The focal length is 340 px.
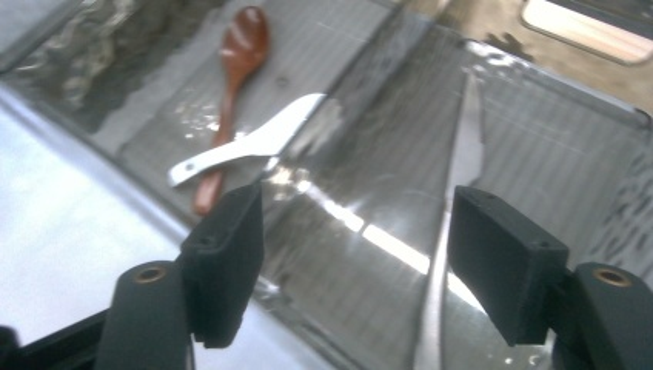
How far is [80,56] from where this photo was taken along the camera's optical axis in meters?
0.31

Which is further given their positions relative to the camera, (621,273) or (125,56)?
(125,56)

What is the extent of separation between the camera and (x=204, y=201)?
23.5 cm

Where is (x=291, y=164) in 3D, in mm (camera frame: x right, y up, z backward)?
(-19, 12, -185)

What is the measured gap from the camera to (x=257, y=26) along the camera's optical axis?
27.6cm

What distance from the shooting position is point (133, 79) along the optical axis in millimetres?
294

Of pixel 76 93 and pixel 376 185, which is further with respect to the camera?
pixel 76 93

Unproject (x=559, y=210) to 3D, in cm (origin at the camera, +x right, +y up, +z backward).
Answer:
(15.7, -1.7, -22.4)

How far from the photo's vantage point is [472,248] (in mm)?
87

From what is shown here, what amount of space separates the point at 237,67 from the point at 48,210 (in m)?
0.18

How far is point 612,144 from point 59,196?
0.41 meters

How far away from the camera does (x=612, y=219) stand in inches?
8.20

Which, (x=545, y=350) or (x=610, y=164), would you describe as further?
(x=610, y=164)

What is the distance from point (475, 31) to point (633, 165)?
151 millimetres

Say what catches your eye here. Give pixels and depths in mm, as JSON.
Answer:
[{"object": "brown spoon", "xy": [237, 62], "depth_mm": 270}, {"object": "long metal utensil", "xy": [467, 153], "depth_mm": 243}, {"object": "white spoon", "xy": [247, 145], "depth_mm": 243}]

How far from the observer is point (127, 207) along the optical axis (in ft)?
0.82

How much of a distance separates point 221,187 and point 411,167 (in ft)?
0.46

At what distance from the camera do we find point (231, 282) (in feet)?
0.24
